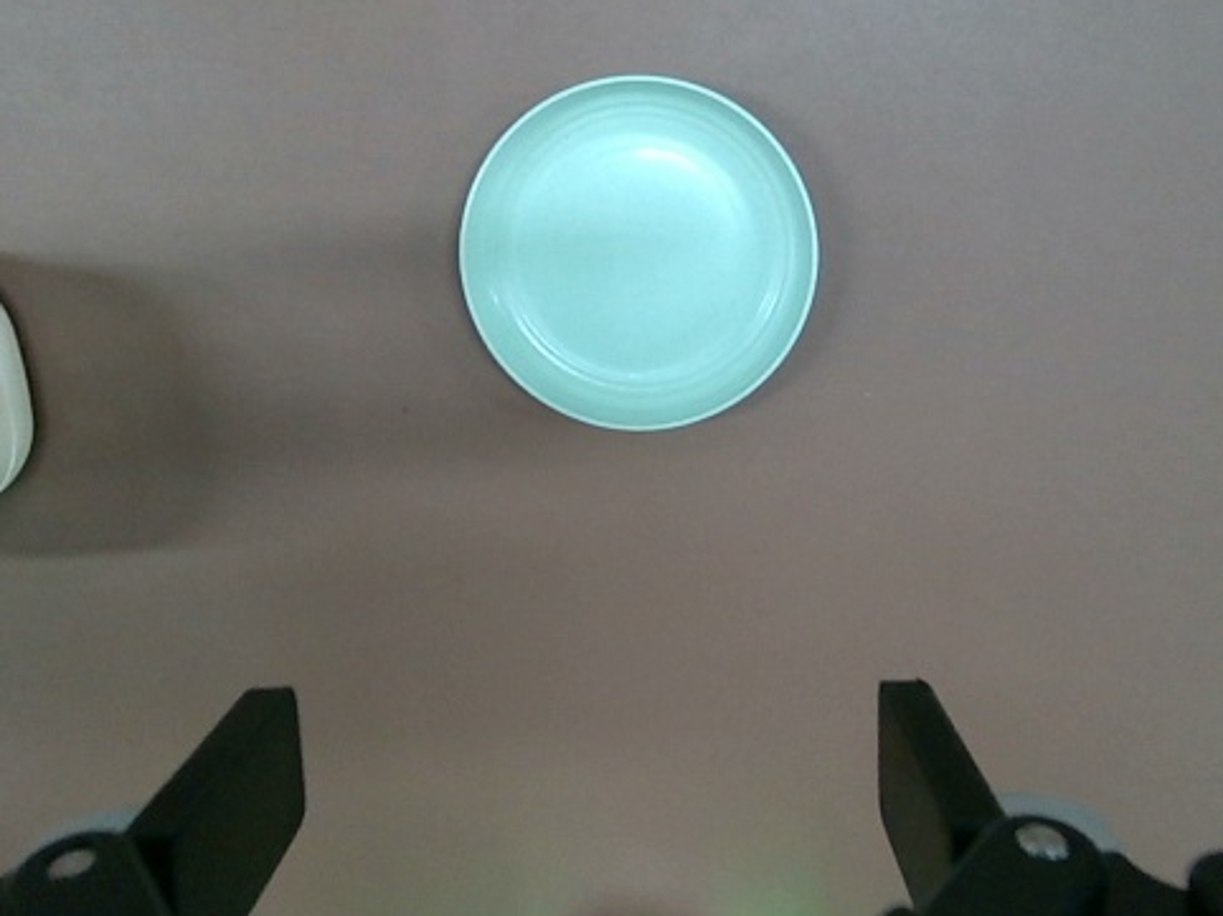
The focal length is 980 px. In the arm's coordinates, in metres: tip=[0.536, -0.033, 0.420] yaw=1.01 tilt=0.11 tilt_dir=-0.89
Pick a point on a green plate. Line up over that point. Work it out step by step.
Green plate: pixel (635, 252)
Spot straight below the gripper: (672, 260)
Error right in the picture ≈ -0.021 m
Error up in the picture ≈ 0.005 m
Picture right, in the arm's axes = (cos(yaw), sin(yaw)) = (cos(1.01), sin(1.01)) = (0.532, 0.847)
Picture up, in the arm's axes = (-sin(yaw), cos(yaw)) = (-0.847, 0.532)
Move = error right × picture right + error up × picture up = -0.021 × (0.532, 0.847) + 0.005 × (-0.847, 0.532) = (-0.015, -0.015) m
Goal = tip + move = (0.536, -0.033) + (-0.015, -0.015) = (0.521, -0.048) m
Length of the move = √((-0.015)² + (-0.015)²) = 0.021 m
Already lined up (within 0.02 m)? 0.021 ≥ 0.02, so no
